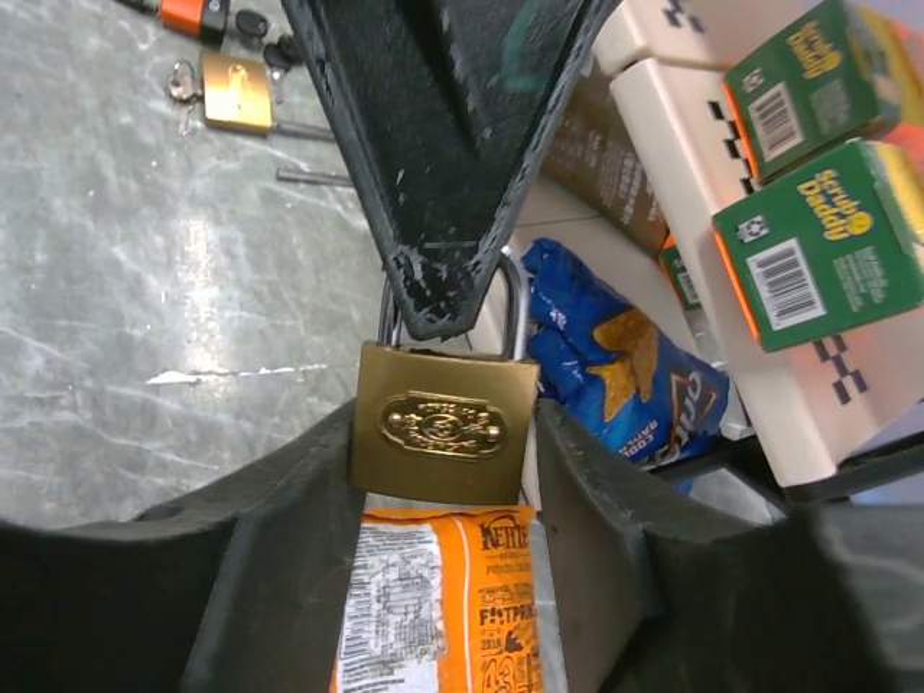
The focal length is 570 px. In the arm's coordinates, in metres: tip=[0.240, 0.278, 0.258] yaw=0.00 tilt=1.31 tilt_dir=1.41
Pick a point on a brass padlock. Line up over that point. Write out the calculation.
Brass padlock: at (443, 419)
Spot straight below the gripper: (452, 413)
Error right in the image ≈ -0.017 m
Error up in the image ≈ -0.010 m
Image right, in the arm's axes = (cos(yaw), sin(yaw)) = (cos(0.00), sin(0.00)) = (1.000, 0.000)
Image up, in the arm's axes = (-sin(yaw), cos(yaw)) = (0.000, 1.000)
Move = error right × image right + error up × image up = -0.017 × (1.000, 0.000) + (-0.010) × (0.000, 1.000) = (-0.017, -0.010) m
Goal = tip + move = (0.240, 0.278) + (-0.017, -0.010) = (0.223, 0.268) m
Distance to move = √((-0.017)² + (-0.010)²) = 0.01972 m
Already lined up (within 0.02 m)? 0.01972 < 0.02, so yes
